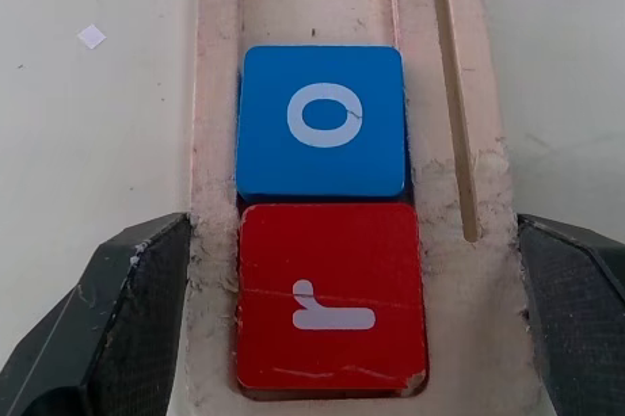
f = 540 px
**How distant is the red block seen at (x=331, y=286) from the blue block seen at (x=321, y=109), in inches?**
1.4 inches

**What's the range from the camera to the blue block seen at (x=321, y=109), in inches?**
4.1 inches

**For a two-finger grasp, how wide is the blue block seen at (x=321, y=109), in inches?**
1.2 inches

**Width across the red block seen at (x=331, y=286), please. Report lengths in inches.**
1.2 inches

